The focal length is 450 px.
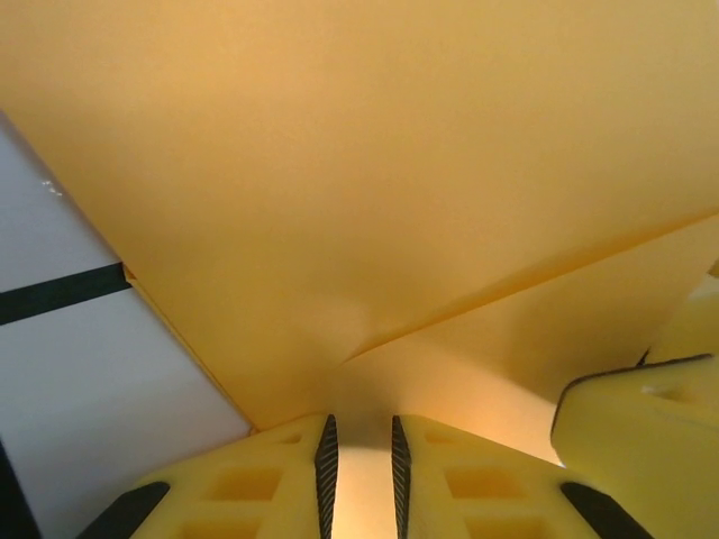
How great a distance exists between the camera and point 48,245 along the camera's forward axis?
0.056 metres

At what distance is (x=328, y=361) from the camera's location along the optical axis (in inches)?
3.39

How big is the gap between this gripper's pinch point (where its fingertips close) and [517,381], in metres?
0.035

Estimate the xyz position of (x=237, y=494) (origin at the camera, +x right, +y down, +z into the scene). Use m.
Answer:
(-0.019, 0.035, 0.070)

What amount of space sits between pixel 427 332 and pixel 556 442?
0.030 metres

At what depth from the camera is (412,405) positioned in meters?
0.095

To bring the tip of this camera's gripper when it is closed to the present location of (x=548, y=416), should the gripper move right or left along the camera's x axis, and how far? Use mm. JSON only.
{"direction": "right", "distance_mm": 42}

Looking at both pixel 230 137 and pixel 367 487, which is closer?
pixel 230 137

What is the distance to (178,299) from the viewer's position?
0.226 feet

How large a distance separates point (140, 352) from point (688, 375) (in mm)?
81

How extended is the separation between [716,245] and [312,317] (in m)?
0.085

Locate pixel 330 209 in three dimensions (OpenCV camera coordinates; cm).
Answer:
(-0.4, -1.1, 7.5)

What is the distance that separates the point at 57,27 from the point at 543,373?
0.322ft

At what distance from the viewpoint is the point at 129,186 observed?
2.39 inches

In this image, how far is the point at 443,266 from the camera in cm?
8.7

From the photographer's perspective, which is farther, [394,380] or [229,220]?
[394,380]

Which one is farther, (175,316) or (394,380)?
(394,380)

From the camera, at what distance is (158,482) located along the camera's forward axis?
0.209ft

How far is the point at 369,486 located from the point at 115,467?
55 millimetres

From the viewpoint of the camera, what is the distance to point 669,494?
0.062m

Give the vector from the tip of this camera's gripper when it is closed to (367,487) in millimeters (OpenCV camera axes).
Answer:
(1, 15, 6)

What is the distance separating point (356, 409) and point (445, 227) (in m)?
0.041

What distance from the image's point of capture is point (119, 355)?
6.4 cm

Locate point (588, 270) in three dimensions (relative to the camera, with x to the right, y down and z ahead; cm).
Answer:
(4.5, 0.0, 8.7)
